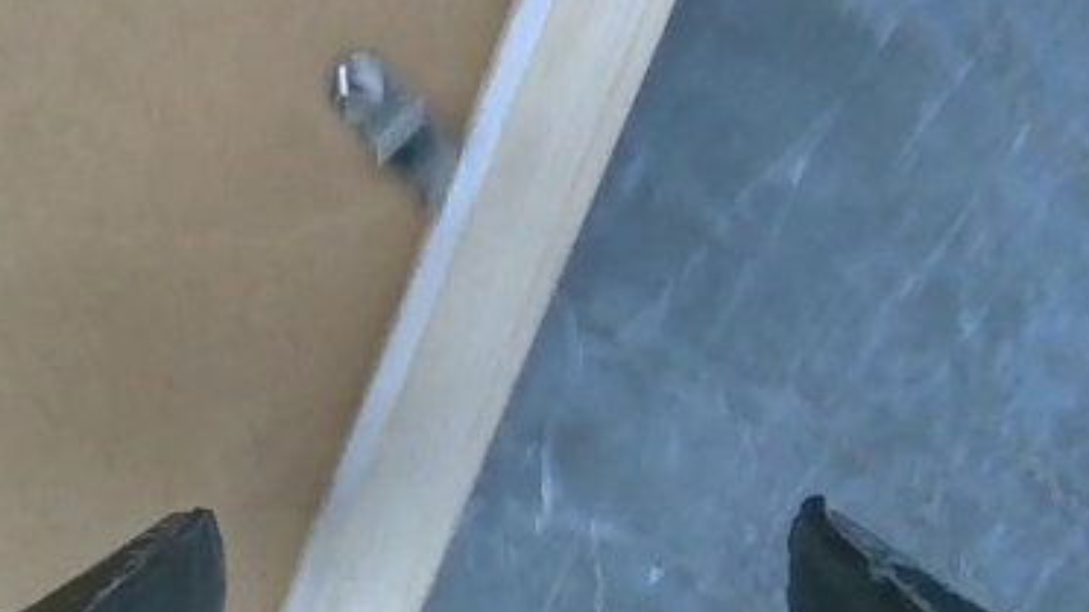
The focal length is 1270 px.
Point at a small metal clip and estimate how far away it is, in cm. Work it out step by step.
Location: (382, 109)
Opposite edges: (338, 66), (448, 183)
Size in the image = √((448 - 338)² + (183 - 66)²) = 161 px
True size ≈ 2.1 cm
Depth = focal length × true size / size in the image = 1270 × 2.1 / 161 = 16.6 cm
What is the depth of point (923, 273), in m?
0.208
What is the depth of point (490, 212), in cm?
17.0
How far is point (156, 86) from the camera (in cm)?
15.0
